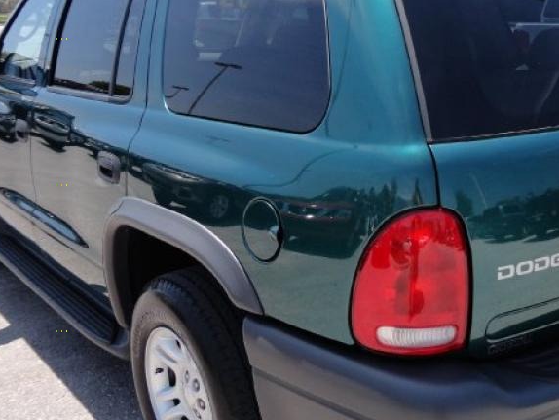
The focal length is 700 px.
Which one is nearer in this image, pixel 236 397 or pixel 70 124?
pixel 236 397

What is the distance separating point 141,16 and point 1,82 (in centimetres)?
158

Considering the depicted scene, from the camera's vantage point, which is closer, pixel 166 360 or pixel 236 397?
pixel 236 397

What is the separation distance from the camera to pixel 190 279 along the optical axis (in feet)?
7.11

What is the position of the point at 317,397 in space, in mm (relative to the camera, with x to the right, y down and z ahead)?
(94, 451, 1689)

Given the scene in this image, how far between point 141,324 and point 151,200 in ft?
1.42

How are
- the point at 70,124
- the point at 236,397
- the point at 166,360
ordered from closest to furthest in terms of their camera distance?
the point at 236,397
the point at 166,360
the point at 70,124

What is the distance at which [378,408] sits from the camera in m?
1.56

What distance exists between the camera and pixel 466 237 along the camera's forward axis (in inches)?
60.6

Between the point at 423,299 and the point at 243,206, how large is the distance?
21.9 inches

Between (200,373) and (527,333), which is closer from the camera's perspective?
(527,333)

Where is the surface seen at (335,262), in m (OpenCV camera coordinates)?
(0.13, 0.12, 1.64)

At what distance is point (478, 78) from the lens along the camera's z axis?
5.48 ft

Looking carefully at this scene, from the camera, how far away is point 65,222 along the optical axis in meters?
3.08

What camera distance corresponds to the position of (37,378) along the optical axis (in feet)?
10.9

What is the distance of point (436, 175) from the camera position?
1.52 metres

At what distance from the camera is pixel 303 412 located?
1751 mm

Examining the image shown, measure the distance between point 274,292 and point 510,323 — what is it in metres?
0.59

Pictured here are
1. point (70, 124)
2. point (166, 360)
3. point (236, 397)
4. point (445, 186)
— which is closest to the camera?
point (445, 186)

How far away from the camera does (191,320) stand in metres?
2.07

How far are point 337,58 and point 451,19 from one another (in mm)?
300

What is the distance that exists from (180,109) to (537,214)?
117 centimetres

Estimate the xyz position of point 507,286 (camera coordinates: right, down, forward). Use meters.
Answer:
(0.54, 0.18, 1.60)
